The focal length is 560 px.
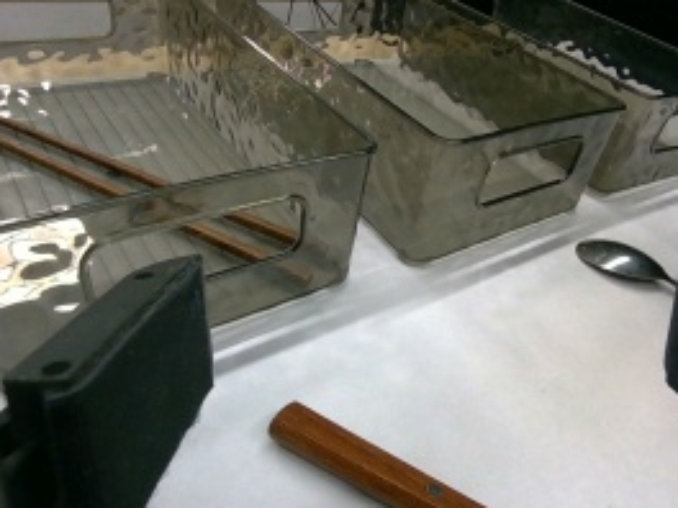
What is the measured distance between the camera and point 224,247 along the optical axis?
28.3cm

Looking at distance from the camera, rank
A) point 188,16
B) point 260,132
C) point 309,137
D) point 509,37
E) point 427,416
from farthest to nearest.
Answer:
point 509,37, point 188,16, point 260,132, point 309,137, point 427,416

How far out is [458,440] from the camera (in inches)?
8.54

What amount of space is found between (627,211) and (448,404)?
23.1 cm

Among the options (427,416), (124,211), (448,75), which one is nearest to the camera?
(124,211)

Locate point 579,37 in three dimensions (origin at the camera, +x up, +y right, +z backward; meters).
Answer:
(0.214, 0.236, -0.520)

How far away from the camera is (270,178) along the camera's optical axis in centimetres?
21.0

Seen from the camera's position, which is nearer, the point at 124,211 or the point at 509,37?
the point at 124,211

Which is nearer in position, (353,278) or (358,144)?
(358,144)

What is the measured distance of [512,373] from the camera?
0.808ft

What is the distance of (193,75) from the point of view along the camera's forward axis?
38.5 cm

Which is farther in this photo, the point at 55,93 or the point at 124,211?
the point at 55,93

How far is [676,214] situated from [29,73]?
1.502 feet

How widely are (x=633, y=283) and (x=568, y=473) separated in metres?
0.15

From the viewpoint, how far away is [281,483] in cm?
19.6

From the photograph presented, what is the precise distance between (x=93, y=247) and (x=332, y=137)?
0.12 m

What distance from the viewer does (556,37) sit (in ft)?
1.78

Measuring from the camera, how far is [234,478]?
7.74 inches

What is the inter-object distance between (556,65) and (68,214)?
1.027ft

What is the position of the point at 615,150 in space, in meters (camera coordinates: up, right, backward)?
(0.070, 0.187, -0.358)

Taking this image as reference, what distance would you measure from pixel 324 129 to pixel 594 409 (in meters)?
0.18

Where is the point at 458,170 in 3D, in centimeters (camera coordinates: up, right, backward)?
(4.0, 5.7, -26.1)

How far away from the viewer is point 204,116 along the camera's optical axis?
38.6 cm
